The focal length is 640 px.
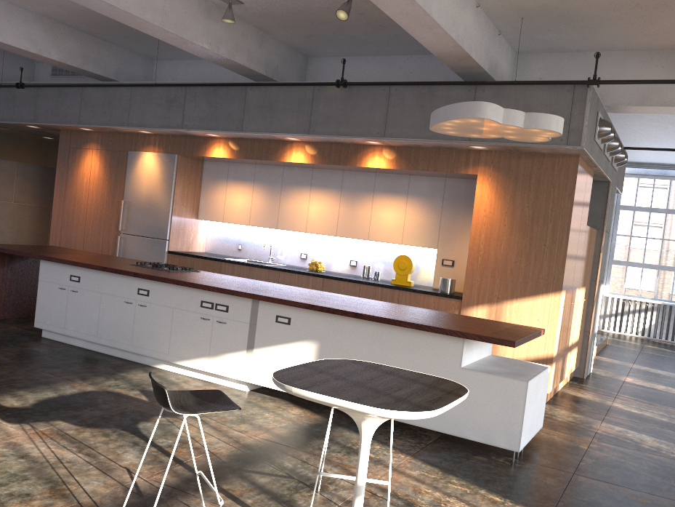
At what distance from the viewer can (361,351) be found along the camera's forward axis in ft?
18.2

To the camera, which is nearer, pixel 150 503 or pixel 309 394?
pixel 309 394

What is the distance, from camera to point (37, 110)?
398 inches

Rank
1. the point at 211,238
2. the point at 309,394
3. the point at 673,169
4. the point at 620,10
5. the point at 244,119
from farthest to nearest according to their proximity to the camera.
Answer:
the point at 673,169
the point at 211,238
the point at 244,119
the point at 620,10
the point at 309,394

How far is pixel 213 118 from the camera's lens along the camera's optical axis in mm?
8452

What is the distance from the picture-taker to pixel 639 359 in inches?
433

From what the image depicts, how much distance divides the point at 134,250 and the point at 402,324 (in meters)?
5.71

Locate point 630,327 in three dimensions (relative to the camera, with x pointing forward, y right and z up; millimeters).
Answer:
(14553, 6733, -1704)

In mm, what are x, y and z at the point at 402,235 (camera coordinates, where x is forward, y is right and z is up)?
(8252, 833, 233)

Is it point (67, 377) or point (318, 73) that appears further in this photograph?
point (318, 73)

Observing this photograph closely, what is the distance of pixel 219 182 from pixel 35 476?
6348mm

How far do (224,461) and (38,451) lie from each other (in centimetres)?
118

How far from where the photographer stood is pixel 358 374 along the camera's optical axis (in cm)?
314

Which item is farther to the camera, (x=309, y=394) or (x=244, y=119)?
(x=244, y=119)

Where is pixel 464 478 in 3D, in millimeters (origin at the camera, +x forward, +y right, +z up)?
(4504, 900, -1586)

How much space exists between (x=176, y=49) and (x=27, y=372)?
536cm

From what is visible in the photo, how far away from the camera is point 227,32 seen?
7493 millimetres

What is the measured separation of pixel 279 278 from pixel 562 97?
4142 mm

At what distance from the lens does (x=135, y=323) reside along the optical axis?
6.81m

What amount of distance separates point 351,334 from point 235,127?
3812 mm

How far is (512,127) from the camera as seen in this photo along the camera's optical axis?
5.35 m

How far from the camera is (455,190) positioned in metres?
7.91

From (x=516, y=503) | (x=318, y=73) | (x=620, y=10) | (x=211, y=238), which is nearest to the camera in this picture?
(x=516, y=503)
